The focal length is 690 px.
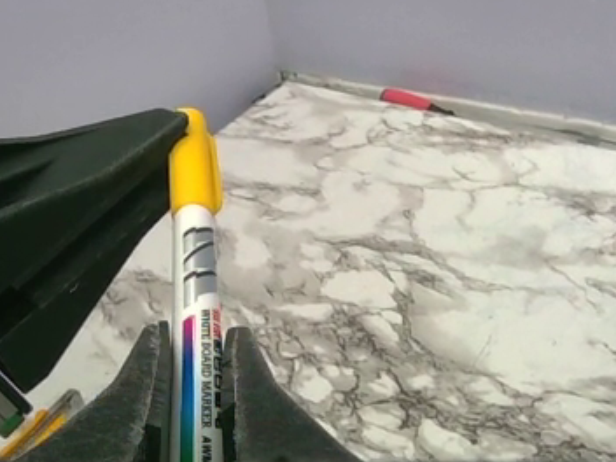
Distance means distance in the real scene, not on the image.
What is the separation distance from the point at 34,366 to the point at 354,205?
1.473ft

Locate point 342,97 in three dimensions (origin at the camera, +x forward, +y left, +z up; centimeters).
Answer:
(76.0, -3.5, 14.5)

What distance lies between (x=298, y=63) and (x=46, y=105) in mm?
336

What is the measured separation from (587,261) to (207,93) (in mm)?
442

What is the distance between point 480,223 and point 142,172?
16.78 inches

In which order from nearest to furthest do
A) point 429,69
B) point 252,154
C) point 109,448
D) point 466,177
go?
1. point 109,448
2. point 466,177
3. point 252,154
4. point 429,69

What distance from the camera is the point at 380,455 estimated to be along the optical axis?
1.332 ft

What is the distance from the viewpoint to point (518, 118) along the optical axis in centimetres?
68.2

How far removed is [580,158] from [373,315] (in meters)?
0.251

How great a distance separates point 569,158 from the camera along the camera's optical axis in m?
0.616

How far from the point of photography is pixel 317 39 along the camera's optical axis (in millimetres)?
803

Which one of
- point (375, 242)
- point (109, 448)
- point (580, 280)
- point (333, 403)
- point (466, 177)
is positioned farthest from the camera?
point (466, 177)

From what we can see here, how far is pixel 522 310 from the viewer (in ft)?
1.586

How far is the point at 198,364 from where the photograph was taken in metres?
0.125

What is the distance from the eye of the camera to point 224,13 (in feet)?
2.498

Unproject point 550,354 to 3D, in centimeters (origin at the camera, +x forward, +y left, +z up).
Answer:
(45.2, -15.3, -7.9)

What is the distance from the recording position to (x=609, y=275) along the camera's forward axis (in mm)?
501

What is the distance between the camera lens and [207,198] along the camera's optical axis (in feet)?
0.553

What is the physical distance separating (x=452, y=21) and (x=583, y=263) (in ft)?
0.963

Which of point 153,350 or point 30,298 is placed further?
point 30,298

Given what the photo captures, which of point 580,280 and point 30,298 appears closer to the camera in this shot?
point 30,298

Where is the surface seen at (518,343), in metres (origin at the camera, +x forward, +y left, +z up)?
(0.461, -0.137, -0.074)

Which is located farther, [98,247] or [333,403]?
[333,403]
